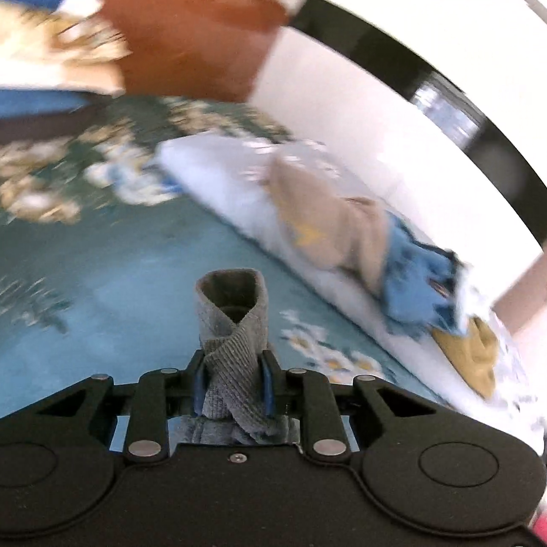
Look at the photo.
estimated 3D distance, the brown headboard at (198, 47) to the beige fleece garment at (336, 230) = 85.7 cm
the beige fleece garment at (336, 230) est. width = 12.1 cm
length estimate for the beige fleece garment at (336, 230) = 23.2 cm
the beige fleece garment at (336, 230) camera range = 50.9 cm
